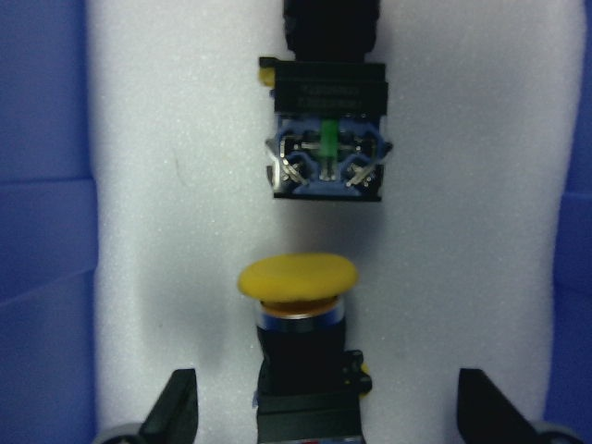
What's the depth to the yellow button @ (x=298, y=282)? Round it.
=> 0.14 m
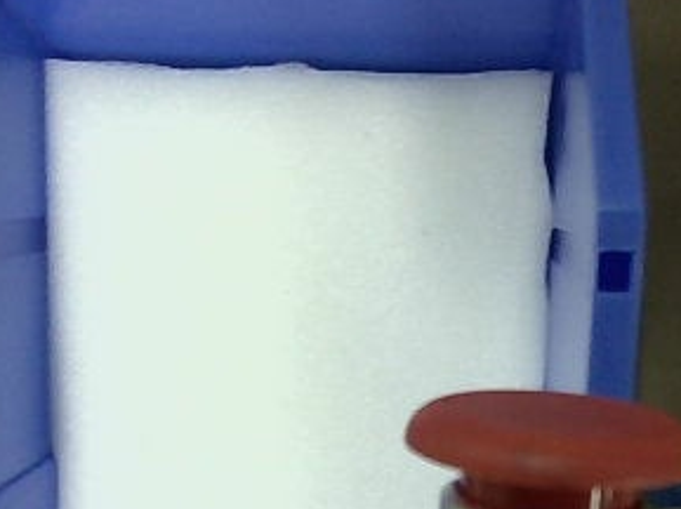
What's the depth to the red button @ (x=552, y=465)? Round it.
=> 0.15 m
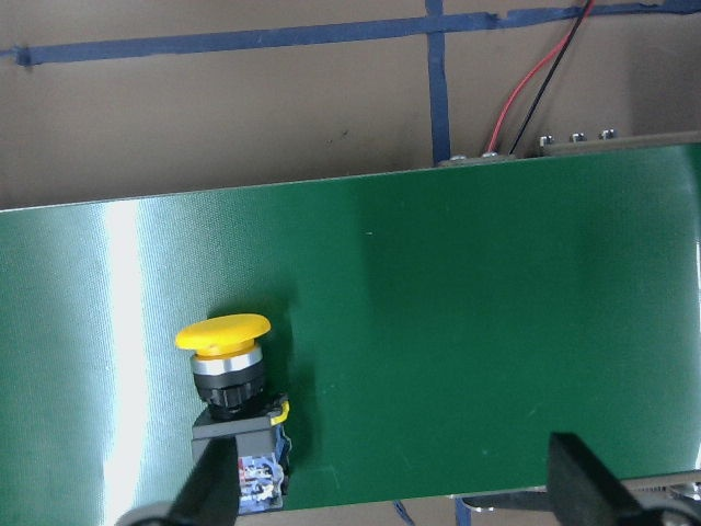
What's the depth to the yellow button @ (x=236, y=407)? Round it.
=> 0.22 m
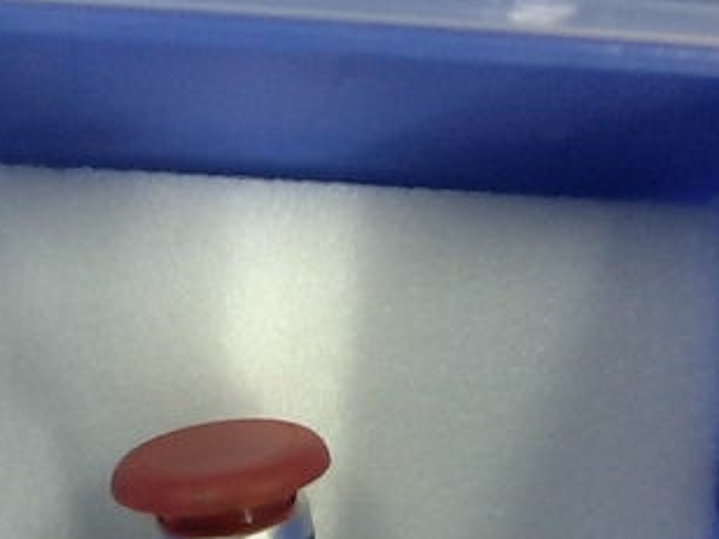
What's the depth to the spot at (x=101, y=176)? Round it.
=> 0.20 m
